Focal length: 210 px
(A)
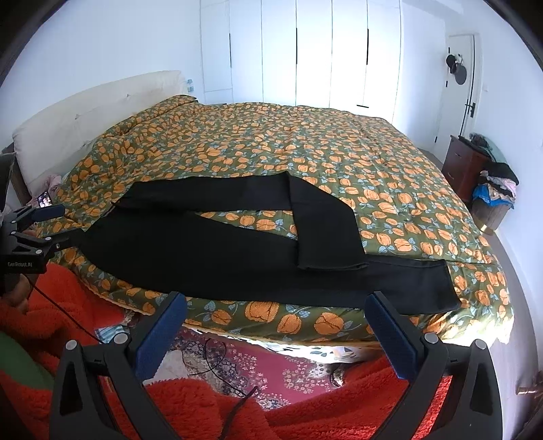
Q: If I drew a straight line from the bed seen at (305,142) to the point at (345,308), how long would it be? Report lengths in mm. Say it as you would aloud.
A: Seven hundred sixty-three millimetres
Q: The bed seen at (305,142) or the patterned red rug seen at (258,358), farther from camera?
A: The bed
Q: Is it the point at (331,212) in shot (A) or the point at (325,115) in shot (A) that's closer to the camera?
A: The point at (331,212) in shot (A)
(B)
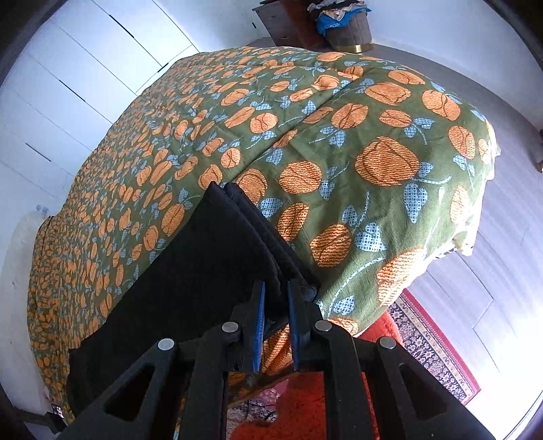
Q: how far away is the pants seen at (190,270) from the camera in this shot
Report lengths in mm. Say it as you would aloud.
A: One hundred ninety millimetres
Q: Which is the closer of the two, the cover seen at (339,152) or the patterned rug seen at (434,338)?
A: The cover
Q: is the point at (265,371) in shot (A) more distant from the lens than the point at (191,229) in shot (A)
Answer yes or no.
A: Yes
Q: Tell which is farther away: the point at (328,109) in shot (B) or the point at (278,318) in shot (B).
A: The point at (328,109) in shot (B)
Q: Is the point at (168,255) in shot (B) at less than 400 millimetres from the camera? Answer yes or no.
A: Yes
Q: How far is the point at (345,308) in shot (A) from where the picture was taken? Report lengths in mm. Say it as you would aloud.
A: Two hundred eighty-nine millimetres
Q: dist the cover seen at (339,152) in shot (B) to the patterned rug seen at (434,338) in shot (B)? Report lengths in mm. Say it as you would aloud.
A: Five hundred ninety-eight millimetres
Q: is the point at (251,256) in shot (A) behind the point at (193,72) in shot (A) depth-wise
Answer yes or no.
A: No
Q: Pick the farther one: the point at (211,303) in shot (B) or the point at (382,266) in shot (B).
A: The point at (211,303) in shot (B)
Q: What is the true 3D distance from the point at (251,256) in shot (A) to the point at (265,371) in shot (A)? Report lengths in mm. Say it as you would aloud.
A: Four hundred ninety-six millimetres
